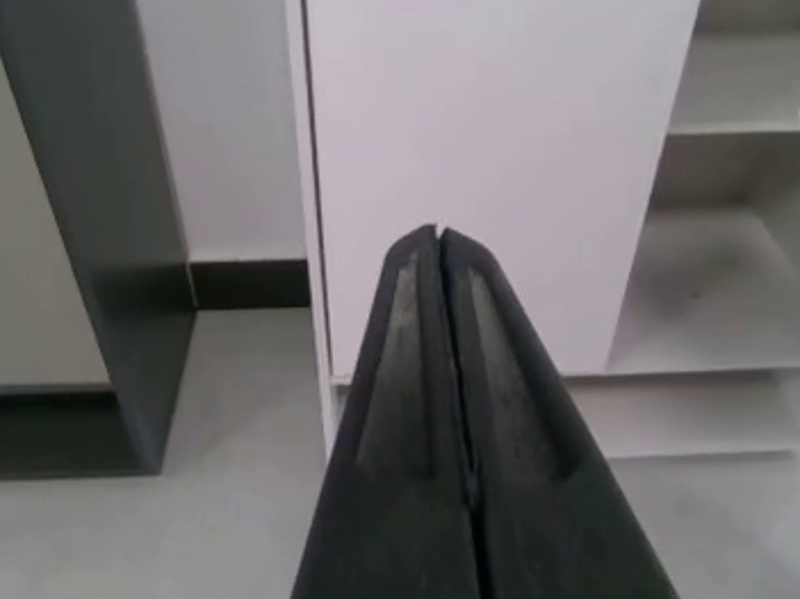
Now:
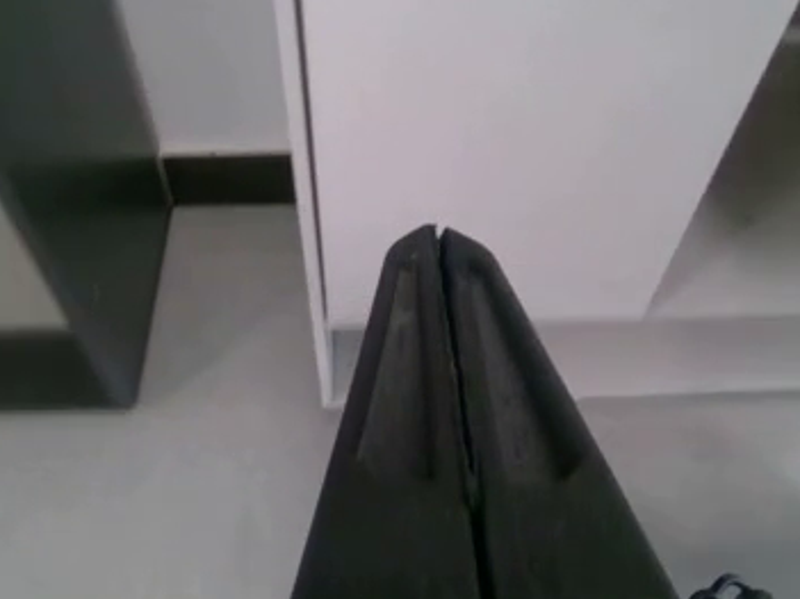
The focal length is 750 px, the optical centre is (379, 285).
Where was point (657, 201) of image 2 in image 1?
[601, 260]
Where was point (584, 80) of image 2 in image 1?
[529, 157]
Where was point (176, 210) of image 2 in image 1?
[200, 312]
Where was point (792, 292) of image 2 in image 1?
[733, 351]
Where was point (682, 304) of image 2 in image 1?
[635, 364]
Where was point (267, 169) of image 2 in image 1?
[282, 275]
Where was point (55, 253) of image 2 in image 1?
[106, 316]
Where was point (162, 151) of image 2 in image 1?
[191, 258]
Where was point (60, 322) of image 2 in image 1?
[105, 378]
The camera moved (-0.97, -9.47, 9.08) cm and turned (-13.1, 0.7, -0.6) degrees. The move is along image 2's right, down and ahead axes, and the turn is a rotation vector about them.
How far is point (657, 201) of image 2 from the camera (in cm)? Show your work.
Match in image 1: (601, 260)
Lens distortion: small
Corrected for the turn = (601, 260) rotated by (13.1, -0.7, 0.6) degrees = (600, 87)
Parallax in y = 87 − 201 = -114 px
Pixels from centre = 87 − 285 = -198 px
Depth = (focal length × move down − pixels from centre × move ahead) / parallax = (750 × (-9.47) − (-198) × 9.08) / (-114) = (-7102.5 − (-1797.84)) / (-114) = -5304.66 / (-114) = 46.5 cm
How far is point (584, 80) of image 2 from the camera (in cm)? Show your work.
Match in image 1: (529, 157)
Lens distortion: small
Corrected for the turn = (529, 157) rotated by (13.1, -0.7, 0.6) degrees = (532, -28)
Parallax in y = -28 − 80 = -108 px
Pixels from centre = -28 − 285 = -313 px
Depth = (focal length × move down − pixels from centre × move ahead) / parallax = (750 × (-9.47) − (-313) × 9.08) / (-108) = (-7102.5 − (-2842.04)) / (-108) = -4260.46 / (-108) = 39.4 cm
